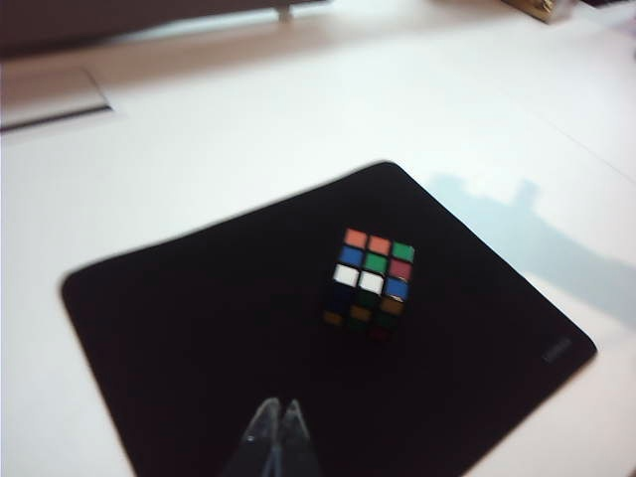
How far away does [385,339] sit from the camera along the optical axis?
36.6 cm

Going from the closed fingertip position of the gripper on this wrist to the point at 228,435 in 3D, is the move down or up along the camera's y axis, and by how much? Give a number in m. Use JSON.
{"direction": "down", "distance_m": 0.094}

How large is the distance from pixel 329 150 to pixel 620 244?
13.31 inches

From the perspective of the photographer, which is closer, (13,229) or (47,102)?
(13,229)

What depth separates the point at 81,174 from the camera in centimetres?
44.3

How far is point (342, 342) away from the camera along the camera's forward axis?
0.36m

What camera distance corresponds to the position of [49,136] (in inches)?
18.50

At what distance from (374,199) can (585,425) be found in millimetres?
273

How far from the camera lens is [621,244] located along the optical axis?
49.6cm

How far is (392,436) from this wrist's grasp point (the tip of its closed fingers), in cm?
25.3

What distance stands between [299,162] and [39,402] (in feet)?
1.07

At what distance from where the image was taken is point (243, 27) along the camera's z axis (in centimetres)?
69.2

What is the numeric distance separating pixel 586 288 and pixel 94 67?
0.61 m

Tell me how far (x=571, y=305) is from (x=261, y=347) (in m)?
0.29

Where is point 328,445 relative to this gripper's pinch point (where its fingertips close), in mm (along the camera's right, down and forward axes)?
(11, 103, 215)

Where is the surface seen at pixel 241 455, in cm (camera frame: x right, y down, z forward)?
(-1.5, 3.8, 7.9)

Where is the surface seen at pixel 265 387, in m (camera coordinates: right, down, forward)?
(-0.044, 0.108, 0.330)

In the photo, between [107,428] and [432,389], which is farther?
[432,389]

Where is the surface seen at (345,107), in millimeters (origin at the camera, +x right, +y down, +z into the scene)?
(25, -173, 591)

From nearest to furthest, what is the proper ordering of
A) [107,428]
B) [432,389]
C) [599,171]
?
[107,428] < [432,389] < [599,171]

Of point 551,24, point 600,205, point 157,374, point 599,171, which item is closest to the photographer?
point 157,374

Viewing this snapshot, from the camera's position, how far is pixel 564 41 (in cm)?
85.3

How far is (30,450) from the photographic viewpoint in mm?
284

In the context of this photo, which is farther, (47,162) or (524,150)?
(524,150)

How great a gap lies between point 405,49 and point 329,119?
255 millimetres

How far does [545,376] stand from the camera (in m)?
0.37

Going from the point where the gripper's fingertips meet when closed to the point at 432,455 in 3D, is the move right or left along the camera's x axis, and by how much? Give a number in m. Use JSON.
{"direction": "right", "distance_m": 0.083}
